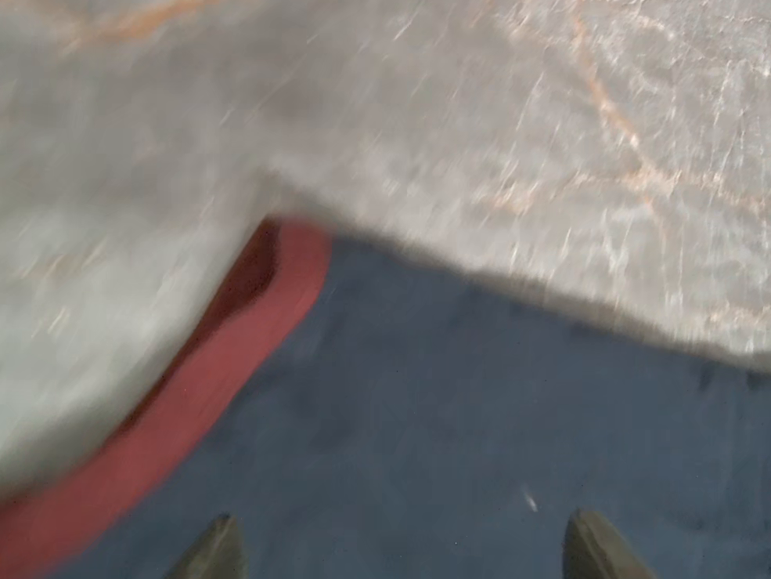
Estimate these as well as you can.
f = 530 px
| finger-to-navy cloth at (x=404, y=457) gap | 0.08m |
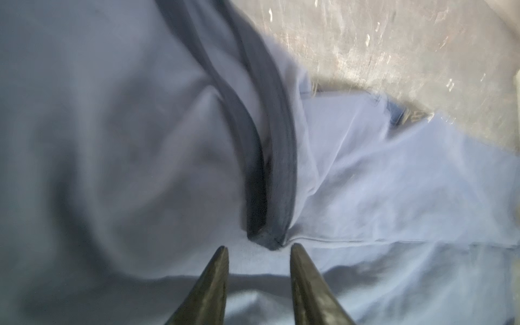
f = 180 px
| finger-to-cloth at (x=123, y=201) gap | 0.09m |
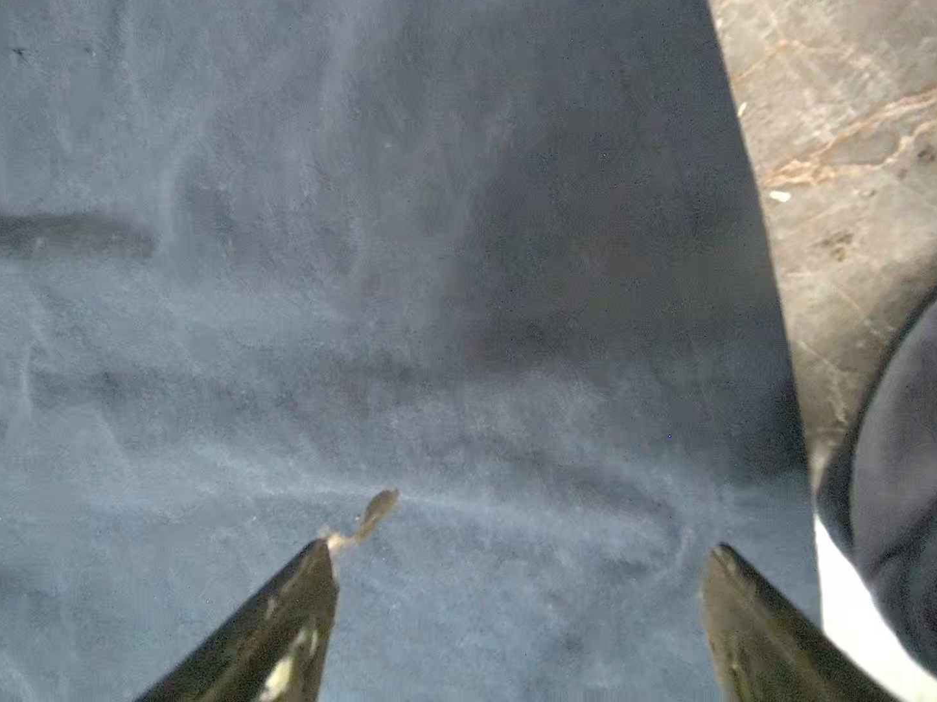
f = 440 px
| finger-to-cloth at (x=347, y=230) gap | 0.10m |
